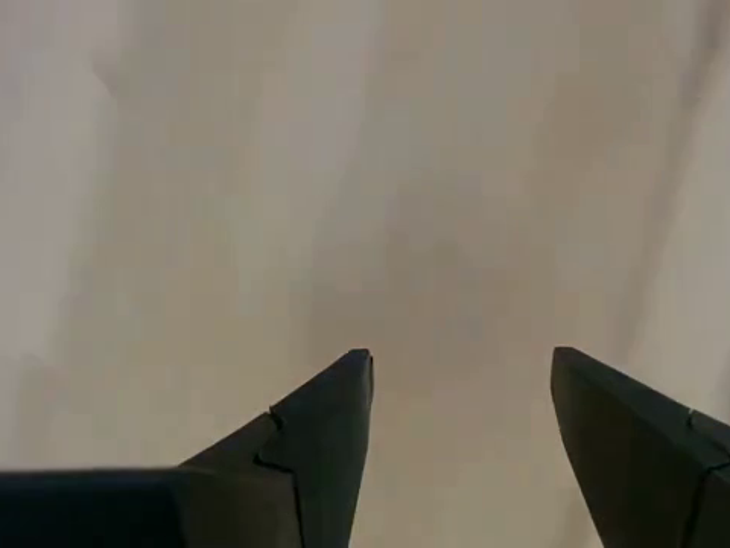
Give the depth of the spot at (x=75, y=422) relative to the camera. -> Judging by eye, the spot at (x=75, y=422) is 6.7 inches from the camera.
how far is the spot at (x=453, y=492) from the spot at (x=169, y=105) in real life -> As the crow flies, the spot at (x=169, y=105) to the spot at (x=453, y=492) is 6.5 inches.
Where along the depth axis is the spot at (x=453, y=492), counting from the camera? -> The camera sees the spot at (x=453, y=492) at a depth of 6.9 inches.
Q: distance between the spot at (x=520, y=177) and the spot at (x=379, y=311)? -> distance from the spot at (x=520, y=177) to the spot at (x=379, y=311) is roughly 2.7 inches
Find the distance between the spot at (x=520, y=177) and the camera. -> The distance from the camera to the spot at (x=520, y=177) is 6.7 inches.
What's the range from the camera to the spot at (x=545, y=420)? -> Judging by eye, the spot at (x=545, y=420) is 6.9 inches from the camera.
